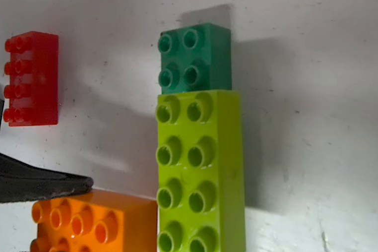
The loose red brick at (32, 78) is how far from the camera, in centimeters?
Approximately 24cm.
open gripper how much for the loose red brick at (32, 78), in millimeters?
Approximately 34mm.
